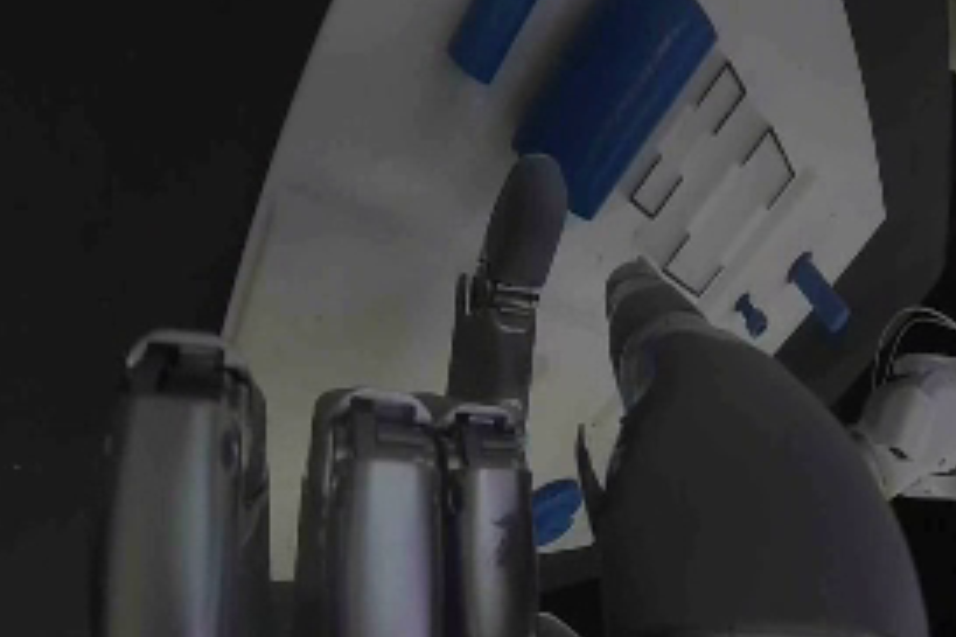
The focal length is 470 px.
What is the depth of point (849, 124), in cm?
21.4
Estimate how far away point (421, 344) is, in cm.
18.4
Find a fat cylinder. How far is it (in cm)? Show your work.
Pixel: (618, 89)
Edges: (562, 51), (660, 118)
Span in pixels = √((660 − 562)² + (118 − 51)²) = 119 px
Actual span ≈ 3.1 cm
Depth = focal length × actual span ÷ span in pixels = 470 × 3.1 ÷ 119 = 12.2 cm
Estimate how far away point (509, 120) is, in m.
0.142
